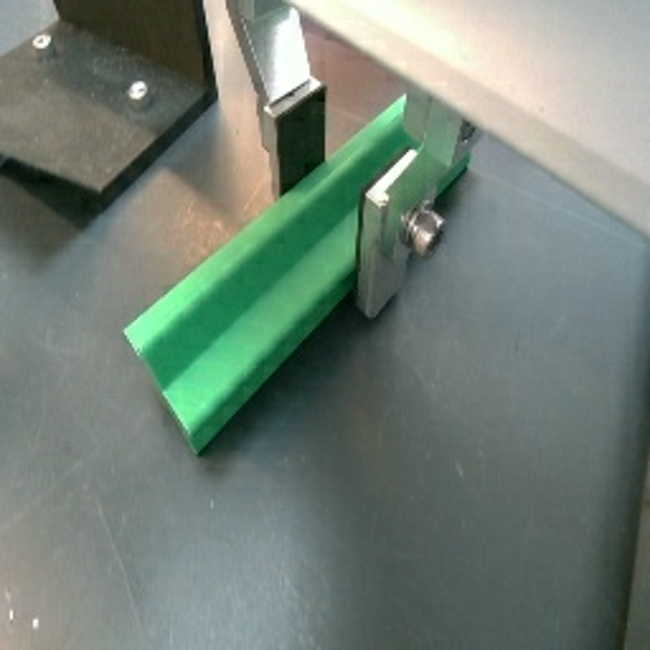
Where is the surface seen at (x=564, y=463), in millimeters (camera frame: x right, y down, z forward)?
(74, 31, 118)

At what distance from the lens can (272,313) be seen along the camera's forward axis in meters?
0.13

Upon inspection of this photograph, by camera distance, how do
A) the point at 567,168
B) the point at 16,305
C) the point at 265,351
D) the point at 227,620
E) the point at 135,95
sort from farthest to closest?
the point at 135,95, the point at 16,305, the point at 265,351, the point at 227,620, the point at 567,168

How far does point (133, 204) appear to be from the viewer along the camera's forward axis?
0.17 meters

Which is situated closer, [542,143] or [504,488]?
[542,143]

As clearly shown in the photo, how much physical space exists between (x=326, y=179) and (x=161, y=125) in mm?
94

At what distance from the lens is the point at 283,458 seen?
120 millimetres

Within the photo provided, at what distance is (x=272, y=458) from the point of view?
0.12 m

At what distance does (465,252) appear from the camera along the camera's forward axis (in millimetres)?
157

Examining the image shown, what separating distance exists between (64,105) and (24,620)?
177 mm

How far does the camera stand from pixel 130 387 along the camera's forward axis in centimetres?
13.2

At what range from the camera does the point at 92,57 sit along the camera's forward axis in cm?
21.7

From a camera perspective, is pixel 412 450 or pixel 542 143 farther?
pixel 412 450

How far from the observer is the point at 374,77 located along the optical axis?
21.7cm

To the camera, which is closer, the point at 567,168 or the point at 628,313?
the point at 567,168

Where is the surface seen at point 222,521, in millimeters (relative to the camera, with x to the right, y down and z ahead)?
(-27, 42, 112)

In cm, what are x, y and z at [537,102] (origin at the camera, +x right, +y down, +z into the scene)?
(3.4, -2.6, 6.2)

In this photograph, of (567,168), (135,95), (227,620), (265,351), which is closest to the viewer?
(567,168)

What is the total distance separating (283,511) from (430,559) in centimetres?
4.2

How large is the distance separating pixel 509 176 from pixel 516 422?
0.310 feet

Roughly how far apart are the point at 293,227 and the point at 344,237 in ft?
0.07

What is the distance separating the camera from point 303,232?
142mm

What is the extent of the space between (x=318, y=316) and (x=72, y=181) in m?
0.12
